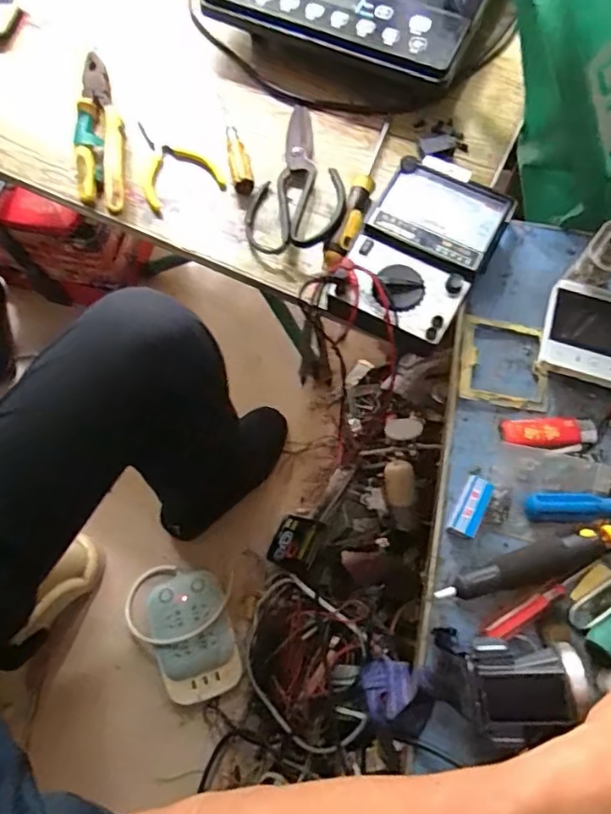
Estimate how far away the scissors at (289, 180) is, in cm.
57.8
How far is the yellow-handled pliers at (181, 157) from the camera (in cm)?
59.7
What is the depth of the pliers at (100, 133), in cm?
59.9
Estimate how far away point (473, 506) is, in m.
0.479
